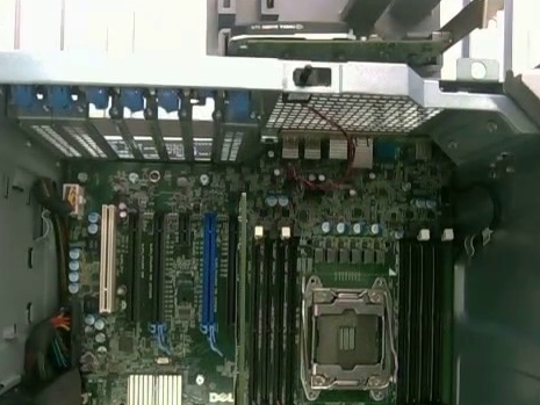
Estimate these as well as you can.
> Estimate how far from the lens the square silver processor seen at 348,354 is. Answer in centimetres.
about 37.7 centimetres
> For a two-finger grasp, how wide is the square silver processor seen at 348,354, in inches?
about 3.0 inches
